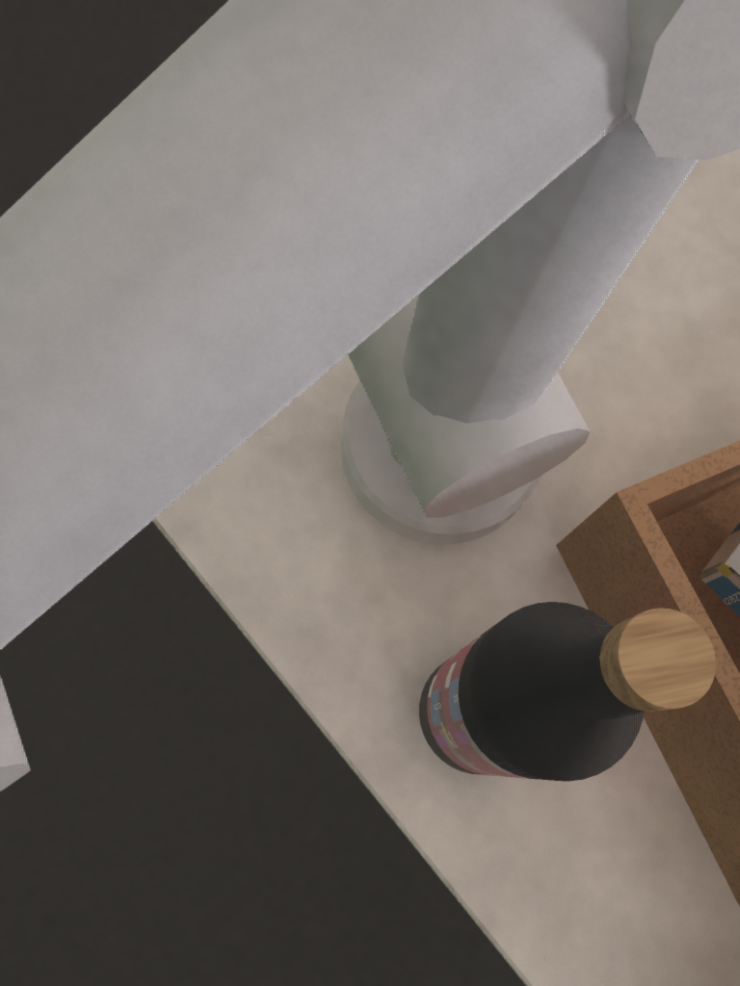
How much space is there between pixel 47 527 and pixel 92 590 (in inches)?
53.28

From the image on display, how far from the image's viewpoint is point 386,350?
46.6cm

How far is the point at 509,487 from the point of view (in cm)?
51.8

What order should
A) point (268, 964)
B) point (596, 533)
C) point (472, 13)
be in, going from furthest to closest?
point (268, 964)
point (596, 533)
point (472, 13)

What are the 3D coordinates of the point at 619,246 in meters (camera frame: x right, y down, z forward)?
(0.089, -0.088, 0.297)

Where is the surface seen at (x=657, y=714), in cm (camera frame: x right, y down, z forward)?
(18.0, 13.9, 52.2)

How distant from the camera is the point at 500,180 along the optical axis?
0.619 ft

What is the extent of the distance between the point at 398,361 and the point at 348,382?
0.476 ft

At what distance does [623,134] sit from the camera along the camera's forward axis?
24.0 centimetres

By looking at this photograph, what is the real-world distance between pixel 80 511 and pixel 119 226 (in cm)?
6.6

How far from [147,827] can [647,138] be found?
139.2 centimetres

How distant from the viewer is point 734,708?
430 millimetres

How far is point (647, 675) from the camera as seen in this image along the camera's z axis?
250 mm

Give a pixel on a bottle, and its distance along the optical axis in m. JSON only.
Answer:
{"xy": [561, 689], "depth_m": 0.308}

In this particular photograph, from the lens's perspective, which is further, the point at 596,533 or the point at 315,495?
the point at 315,495

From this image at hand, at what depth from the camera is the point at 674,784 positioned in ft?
1.748

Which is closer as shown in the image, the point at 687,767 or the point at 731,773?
the point at 731,773

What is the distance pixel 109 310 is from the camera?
178 millimetres
